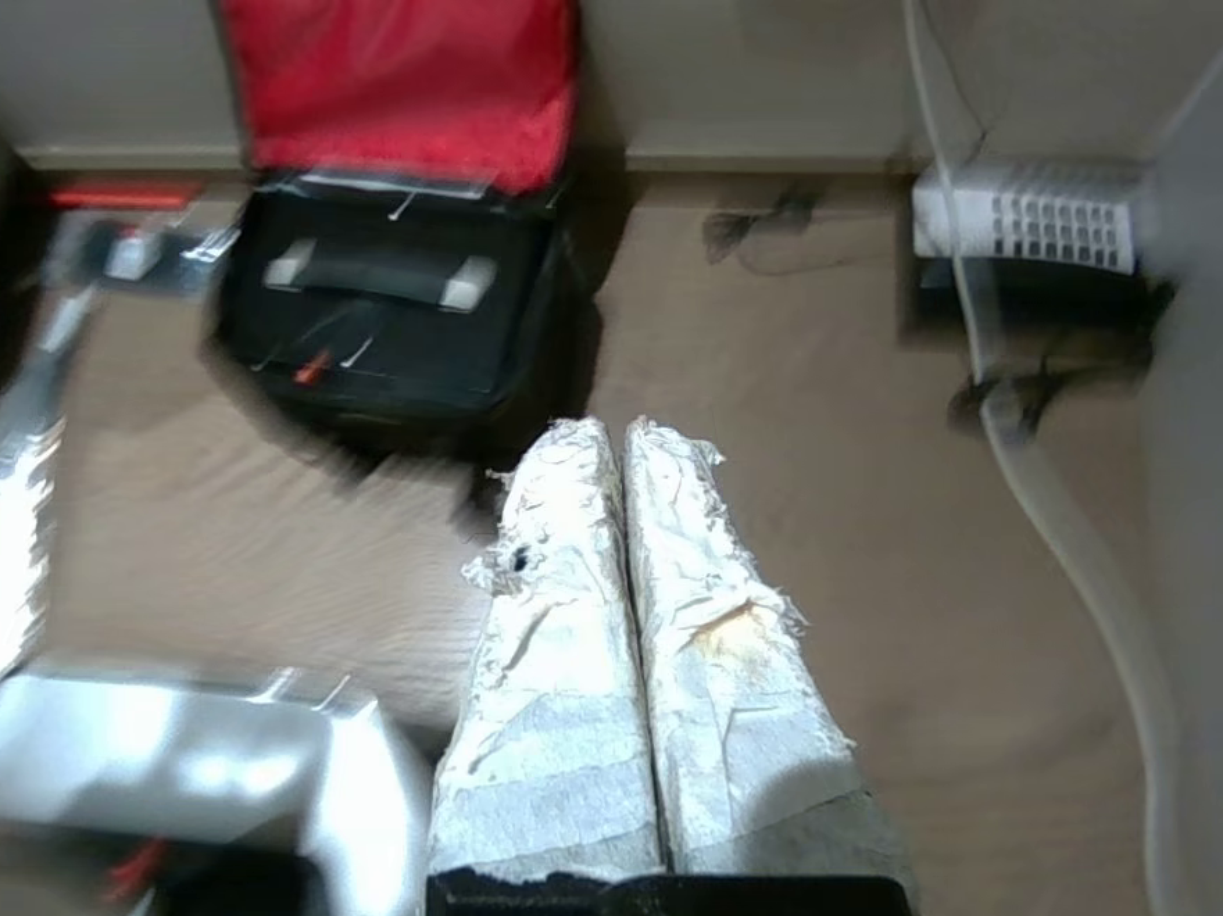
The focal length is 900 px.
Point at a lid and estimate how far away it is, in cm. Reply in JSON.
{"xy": [419, 88], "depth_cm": 78.6}
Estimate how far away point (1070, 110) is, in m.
0.794
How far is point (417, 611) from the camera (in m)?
0.862
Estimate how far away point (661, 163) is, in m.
0.915
